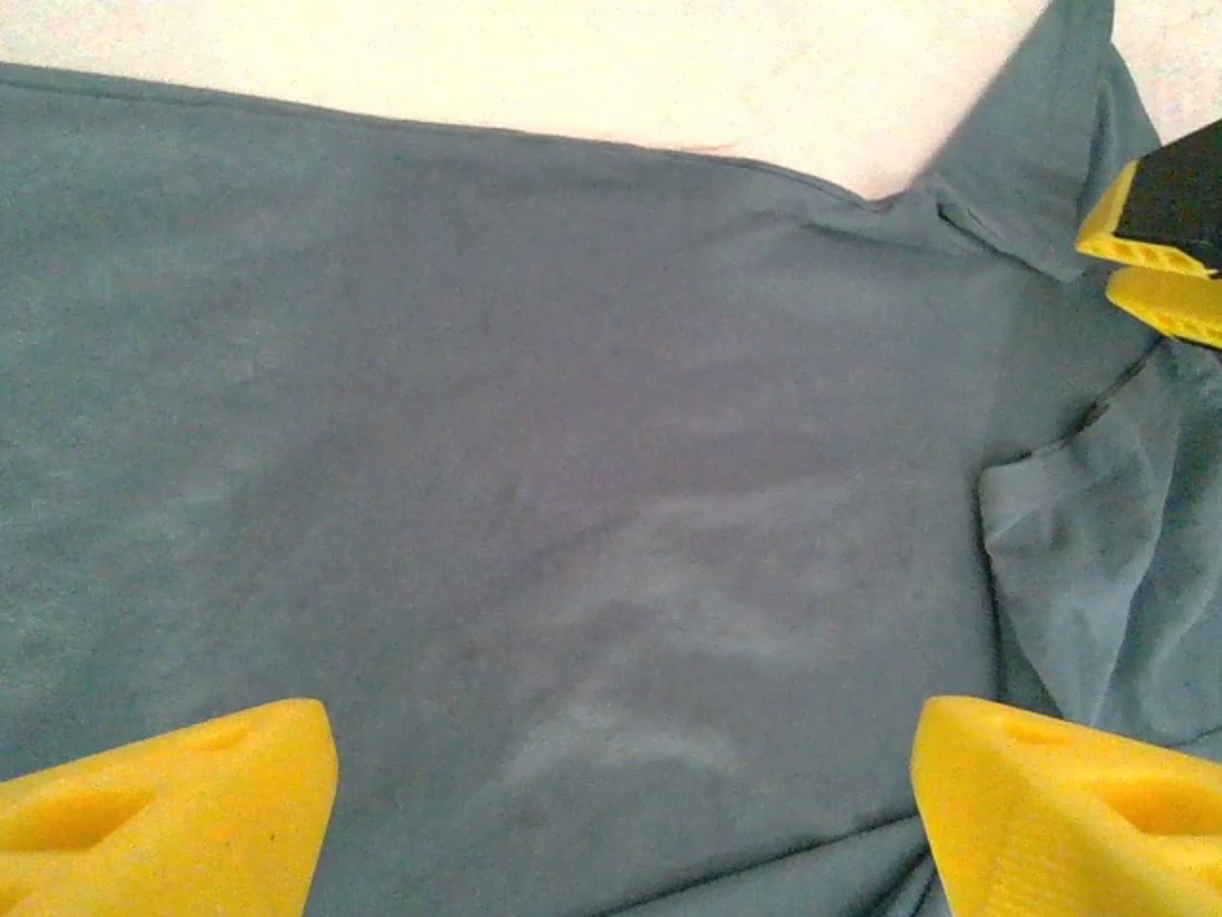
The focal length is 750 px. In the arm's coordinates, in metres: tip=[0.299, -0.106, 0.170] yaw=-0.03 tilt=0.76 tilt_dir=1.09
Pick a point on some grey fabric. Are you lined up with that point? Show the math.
Grey fabric: pixel (558, 457)
Going straight down, the gripper lands at: (436, 674)
Gap right in the picture ≈ 0.039 m
Gap up in the picture ≈ 0.071 m
Picture right, in the arm's axes = (cos(yaw), sin(yaw)) = (cos(-0.03), sin(-0.03)) = (1.000, -0.030)
Picture up, in the arm's axes = (-sin(yaw), cos(yaw)) = (0.030, 1.000)
Move = gap right × picture right + gap up × picture up = 0.039 × (1.000, -0.030) + 0.071 × (0.030, 1.000) = (0.041, 0.070) m
Goal = tip + move = (0.299, -0.106) + (0.041, 0.070) = (0.340, -0.036) m
Length of the move = √(0.041² + 0.070²) = 0.081 m
Lined up (within 0.02 m)? 0.081 ≥ 0.02, so no
